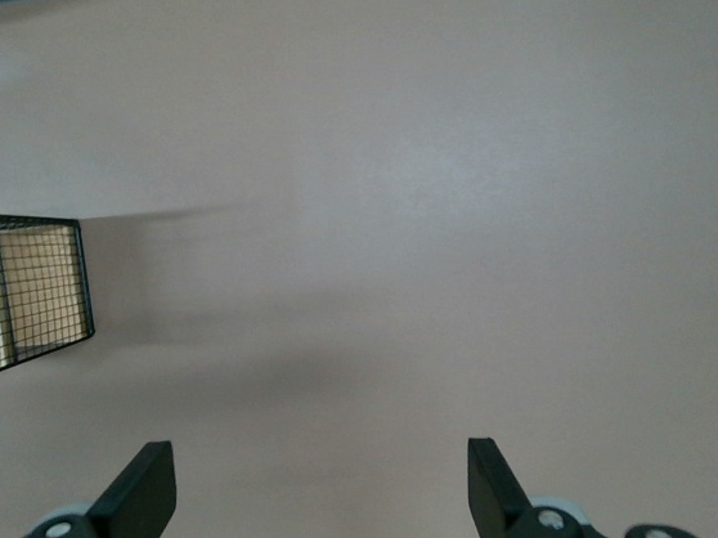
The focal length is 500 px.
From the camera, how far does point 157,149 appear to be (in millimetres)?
632

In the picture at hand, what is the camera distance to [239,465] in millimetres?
661

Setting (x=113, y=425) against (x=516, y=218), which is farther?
(x=113, y=425)

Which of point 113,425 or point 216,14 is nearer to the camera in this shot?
point 216,14

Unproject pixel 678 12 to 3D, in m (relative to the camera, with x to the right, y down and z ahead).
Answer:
(0.381, -0.306, 0.590)

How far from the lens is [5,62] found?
632 millimetres

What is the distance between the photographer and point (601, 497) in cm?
64.2

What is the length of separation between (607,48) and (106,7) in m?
0.62

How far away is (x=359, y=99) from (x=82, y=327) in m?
0.46

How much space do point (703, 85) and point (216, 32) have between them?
597mm

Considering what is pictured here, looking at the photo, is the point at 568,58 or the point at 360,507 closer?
the point at 568,58

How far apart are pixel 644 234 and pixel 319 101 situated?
43.4cm

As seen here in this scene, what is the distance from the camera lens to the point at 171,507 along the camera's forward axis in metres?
0.14

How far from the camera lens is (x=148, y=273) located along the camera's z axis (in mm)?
646

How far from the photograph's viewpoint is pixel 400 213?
2.047 ft

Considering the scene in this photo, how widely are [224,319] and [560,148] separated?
1.554 feet

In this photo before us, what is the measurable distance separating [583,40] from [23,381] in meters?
0.85

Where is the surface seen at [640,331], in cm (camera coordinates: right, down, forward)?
(35.2, 7.8, 62.2)

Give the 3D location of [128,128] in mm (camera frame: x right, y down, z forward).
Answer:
(-297, -181, 632)

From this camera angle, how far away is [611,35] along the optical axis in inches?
23.44

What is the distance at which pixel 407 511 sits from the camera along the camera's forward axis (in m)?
0.66
